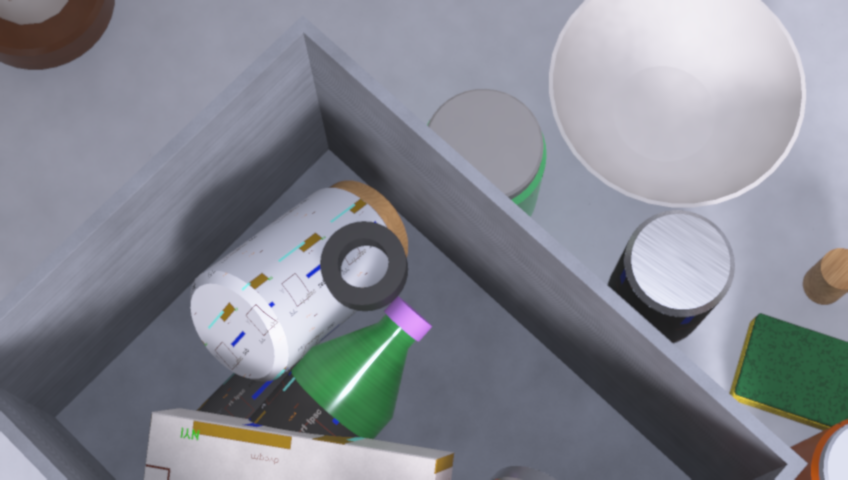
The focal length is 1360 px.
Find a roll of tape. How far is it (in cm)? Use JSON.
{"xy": [352, 241], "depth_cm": 85.8}
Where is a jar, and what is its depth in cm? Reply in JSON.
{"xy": [286, 284], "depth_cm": 85.1}
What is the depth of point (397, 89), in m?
1.060
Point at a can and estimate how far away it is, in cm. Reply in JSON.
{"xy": [674, 271], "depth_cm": 90.5}
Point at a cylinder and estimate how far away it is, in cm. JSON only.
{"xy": [828, 278], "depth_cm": 96.5}
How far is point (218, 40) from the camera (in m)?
1.072
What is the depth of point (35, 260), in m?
1.024
